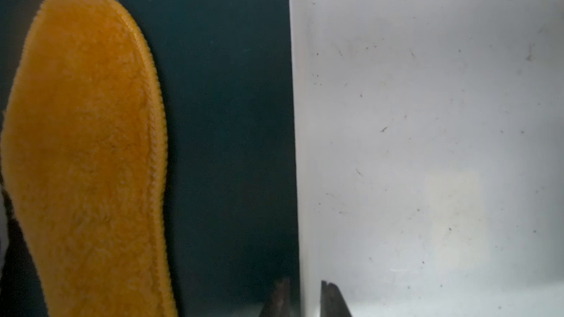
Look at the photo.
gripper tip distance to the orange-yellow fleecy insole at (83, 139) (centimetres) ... 13
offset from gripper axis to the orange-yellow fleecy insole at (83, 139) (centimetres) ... left by 11; up by 4
